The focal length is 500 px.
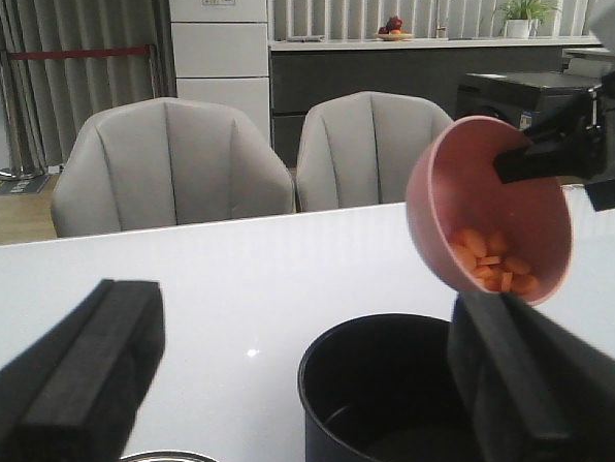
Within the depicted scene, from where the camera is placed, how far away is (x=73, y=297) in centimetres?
66.1

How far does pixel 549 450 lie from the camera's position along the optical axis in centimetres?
7.6

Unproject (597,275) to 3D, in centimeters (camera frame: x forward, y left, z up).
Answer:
(71.3, -40.4, -6.1)

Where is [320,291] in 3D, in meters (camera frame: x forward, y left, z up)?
(0.672, -0.017, -0.080)

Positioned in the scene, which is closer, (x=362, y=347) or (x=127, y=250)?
(x=362, y=347)

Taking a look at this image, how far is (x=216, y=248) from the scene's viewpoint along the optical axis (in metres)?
0.795

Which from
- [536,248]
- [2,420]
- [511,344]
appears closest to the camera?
[2,420]

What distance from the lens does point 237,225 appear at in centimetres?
87.6

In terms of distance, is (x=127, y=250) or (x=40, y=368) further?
(x=127, y=250)

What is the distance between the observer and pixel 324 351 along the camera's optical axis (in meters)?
0.429

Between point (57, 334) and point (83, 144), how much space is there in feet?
3.493

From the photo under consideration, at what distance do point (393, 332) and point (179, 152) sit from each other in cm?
82.5

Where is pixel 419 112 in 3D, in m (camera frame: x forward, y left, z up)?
(1.262, -0.282, 0.299)

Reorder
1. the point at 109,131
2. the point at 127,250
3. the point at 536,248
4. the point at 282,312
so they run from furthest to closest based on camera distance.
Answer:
the point at 109,131, the point at 127,250, the point at 282,312, the point at 536,248

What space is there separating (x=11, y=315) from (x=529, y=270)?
579mm

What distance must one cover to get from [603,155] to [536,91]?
185.5 cm

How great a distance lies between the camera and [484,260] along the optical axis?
0.375 metres

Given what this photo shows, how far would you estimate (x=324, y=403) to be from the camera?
1.464 ft

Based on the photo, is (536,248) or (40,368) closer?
(40,368)

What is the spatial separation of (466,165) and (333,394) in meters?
0.226

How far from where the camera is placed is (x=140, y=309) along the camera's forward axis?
9.4 cm

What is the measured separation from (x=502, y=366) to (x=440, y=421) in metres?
0.394

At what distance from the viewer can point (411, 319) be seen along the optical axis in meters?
0.446
